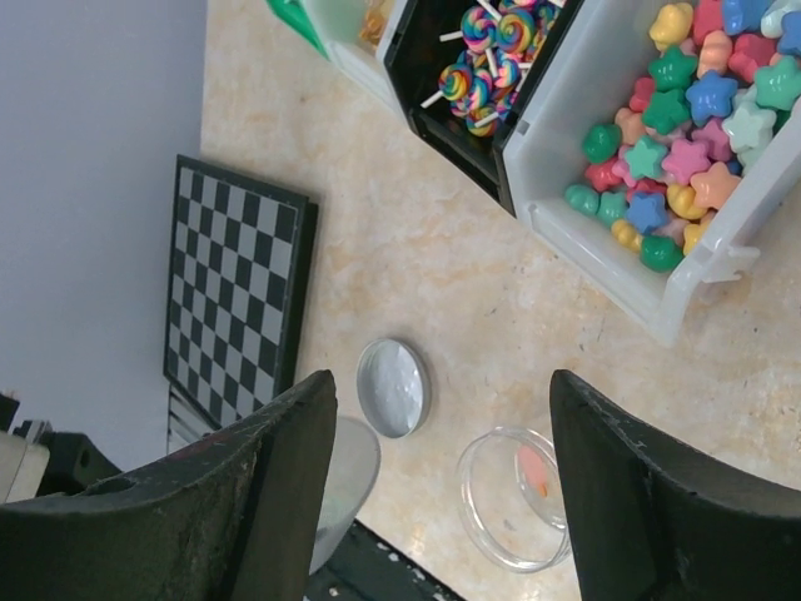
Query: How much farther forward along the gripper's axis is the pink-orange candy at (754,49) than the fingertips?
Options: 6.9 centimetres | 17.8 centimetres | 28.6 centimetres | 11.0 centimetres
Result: 17.8 centimetres
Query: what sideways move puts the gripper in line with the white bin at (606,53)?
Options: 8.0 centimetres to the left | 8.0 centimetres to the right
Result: 8.0 centimetres to the right
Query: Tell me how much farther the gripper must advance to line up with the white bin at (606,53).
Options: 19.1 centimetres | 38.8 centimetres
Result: 19.1 centimetres
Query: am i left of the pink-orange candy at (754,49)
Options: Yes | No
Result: Yes
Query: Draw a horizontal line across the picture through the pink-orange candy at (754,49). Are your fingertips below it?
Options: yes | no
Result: yes
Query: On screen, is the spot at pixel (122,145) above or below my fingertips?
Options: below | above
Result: above
